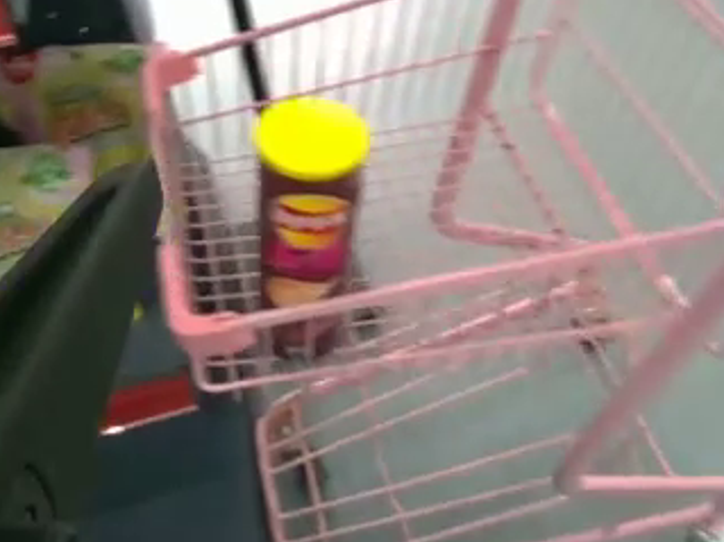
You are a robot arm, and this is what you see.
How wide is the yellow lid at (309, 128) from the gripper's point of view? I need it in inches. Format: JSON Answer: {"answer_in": 2.7}
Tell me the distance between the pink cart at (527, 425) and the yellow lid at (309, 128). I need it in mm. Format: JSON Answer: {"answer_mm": 852}
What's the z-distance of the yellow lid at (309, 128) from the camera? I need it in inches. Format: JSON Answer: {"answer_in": 18.4}
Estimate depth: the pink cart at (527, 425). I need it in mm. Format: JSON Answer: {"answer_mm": 1177}
